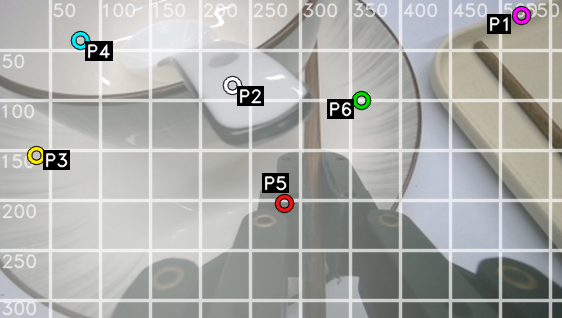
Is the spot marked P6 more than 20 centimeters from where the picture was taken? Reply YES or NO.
NO
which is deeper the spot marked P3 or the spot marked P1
spot marked P1
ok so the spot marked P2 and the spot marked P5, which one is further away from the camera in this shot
spot marked P5
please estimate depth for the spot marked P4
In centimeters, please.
11.7
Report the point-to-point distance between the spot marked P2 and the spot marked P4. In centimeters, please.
10.6
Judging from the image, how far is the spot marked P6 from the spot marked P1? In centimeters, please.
11.5
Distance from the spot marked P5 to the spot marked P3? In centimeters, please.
11.9
